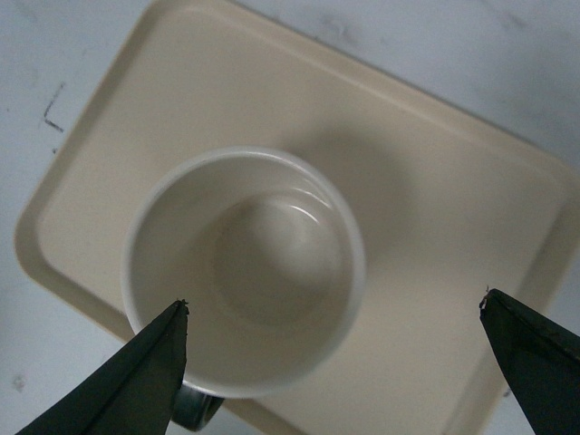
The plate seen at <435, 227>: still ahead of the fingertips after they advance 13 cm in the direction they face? No.
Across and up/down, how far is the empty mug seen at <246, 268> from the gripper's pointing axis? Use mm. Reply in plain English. In gripper coordinates, pointing the fingers straight at the empty mug seen at <246, 268> calls for a shift of 35 mm left and 64 mm down.
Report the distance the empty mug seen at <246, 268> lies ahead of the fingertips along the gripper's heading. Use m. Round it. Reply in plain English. Along the tool axis, the empty mug seen at <246, 268> sits beyond the tool tip by 0.10 m.
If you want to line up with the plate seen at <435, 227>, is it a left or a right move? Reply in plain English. Relative to the end effector, the plate seen at <435, 227> falls on the right.
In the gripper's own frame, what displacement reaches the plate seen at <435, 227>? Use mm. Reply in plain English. The fingertips will meet the plate seen at <435, 227> after a gripper-frame move of 75 mm right, 37 mm down and 103 mm forward.
